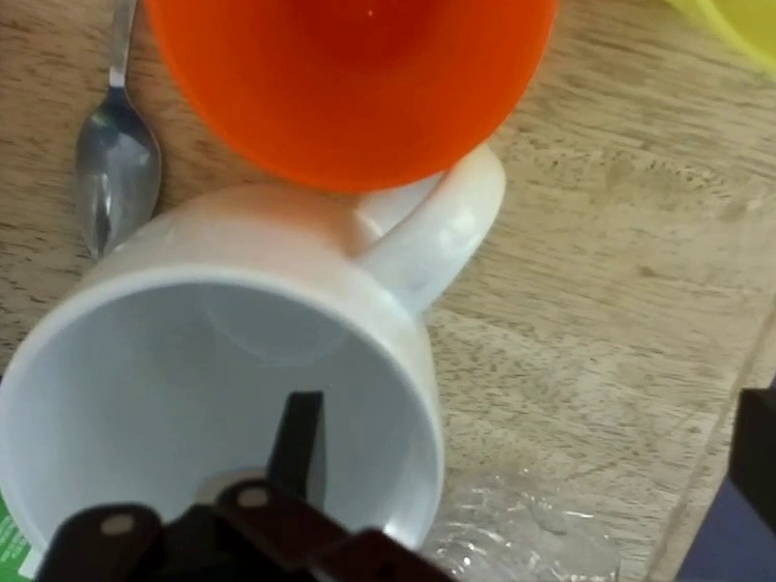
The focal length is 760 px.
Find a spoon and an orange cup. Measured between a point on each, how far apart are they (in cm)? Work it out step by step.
Spoon: at (116, 187), depth: about 23.1 cm
Orange cup: at (351, 58), depth: about 22.2 cm
Offset across the image: about 8.0 cm
Depth offset = 23.1 - 22.2 = 0.9 cm
Straight-line distance = sqrt(offset across the image^2 + depth offset^2) = sqrt(8.0^2 + 0.9^2) = 8.1 cm
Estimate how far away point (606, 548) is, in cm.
30.8
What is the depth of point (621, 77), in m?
0.226
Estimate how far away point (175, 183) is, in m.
0.243
